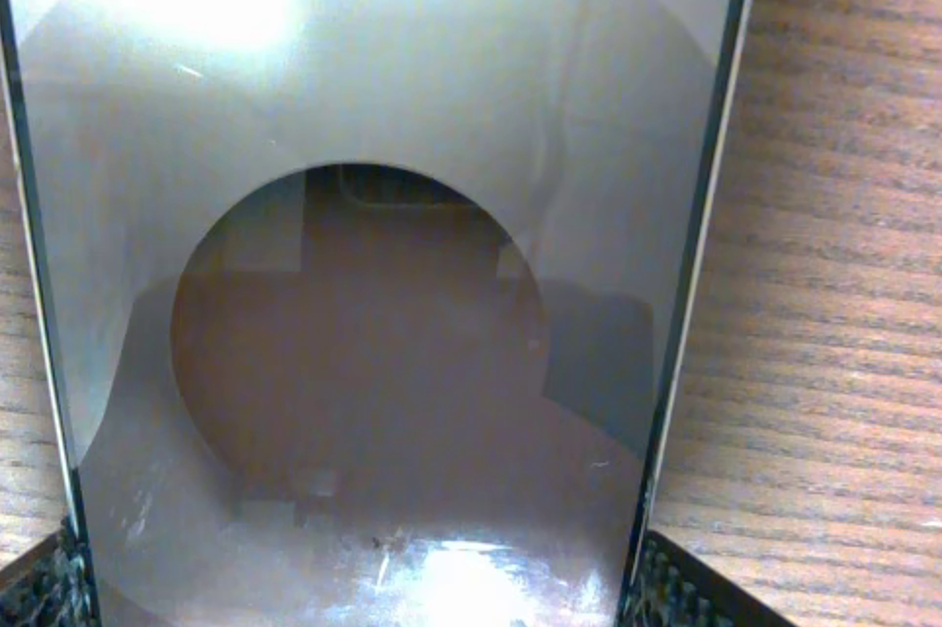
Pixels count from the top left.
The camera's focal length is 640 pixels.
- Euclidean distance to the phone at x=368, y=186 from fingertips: 56 mm
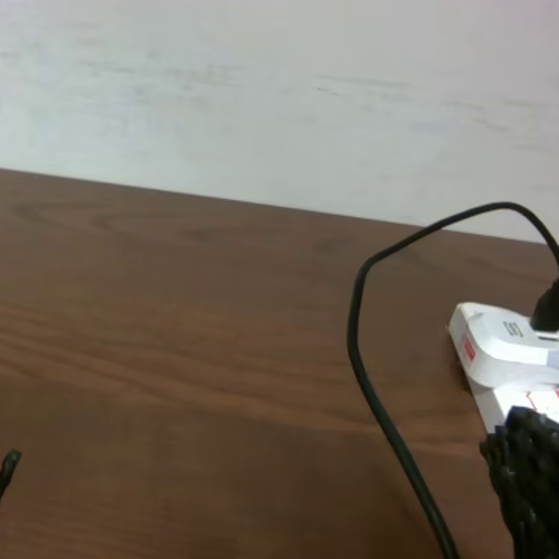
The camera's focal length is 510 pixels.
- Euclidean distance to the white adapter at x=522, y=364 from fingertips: 288 mm
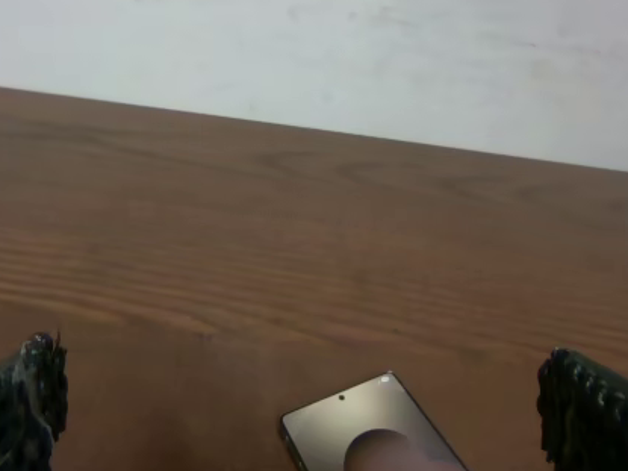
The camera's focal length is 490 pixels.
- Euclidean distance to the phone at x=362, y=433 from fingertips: 188 mm
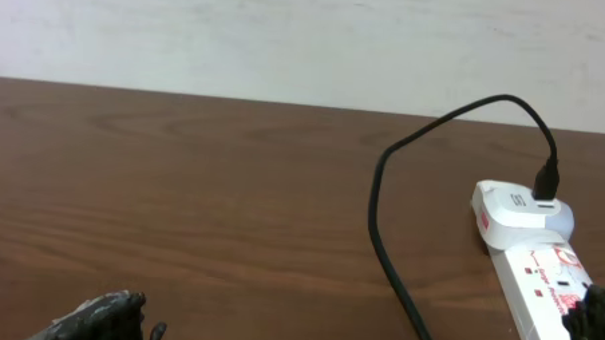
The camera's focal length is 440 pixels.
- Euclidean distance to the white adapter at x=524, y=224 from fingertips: 269 mm
